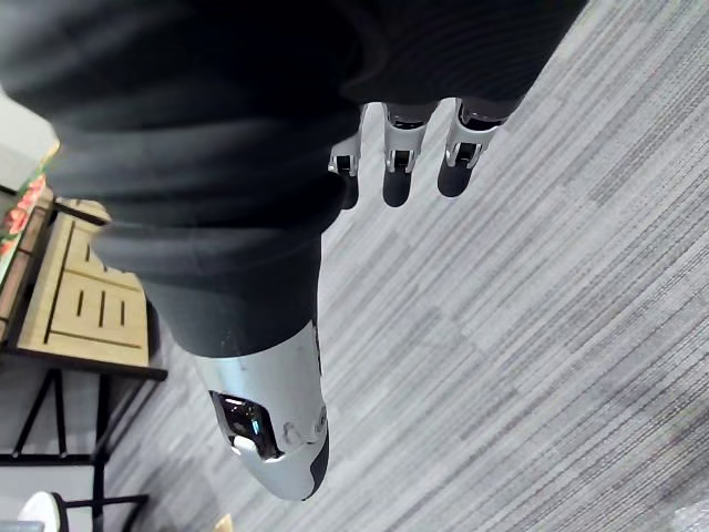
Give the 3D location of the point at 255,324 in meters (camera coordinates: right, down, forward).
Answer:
(-0.018, 0.009, 0.066)

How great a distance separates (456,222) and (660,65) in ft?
1.542

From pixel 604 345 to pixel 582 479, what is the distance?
0.695 feet

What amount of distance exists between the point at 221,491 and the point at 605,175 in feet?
4.304

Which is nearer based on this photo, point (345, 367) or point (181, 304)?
point (181, 304)

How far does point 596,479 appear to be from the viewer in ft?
1.639

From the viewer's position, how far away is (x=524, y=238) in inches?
26.98

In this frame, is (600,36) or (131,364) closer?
(600,36)

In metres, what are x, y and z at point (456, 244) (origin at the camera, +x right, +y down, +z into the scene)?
(0.263, -0.079, 0.789)

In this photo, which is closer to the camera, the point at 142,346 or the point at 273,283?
the point at 273,283

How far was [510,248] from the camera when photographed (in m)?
0.699

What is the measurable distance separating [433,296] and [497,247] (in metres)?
0.175

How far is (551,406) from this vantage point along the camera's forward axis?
567 mm

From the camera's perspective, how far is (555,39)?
6.5 centimetres

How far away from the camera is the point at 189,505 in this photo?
113.3cm

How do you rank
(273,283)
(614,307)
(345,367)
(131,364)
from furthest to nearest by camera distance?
(131,364) → (345,367) → (614,307) → (273,283)

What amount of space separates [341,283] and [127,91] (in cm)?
97.5

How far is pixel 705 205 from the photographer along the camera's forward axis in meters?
0.510

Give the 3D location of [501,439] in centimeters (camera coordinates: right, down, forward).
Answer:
(28.0, 29.0, 59.9)

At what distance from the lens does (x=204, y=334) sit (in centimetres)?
6.7

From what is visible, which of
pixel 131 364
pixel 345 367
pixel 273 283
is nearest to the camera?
pixel 273 283

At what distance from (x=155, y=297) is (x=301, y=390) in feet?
0.128

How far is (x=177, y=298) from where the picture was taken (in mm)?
62
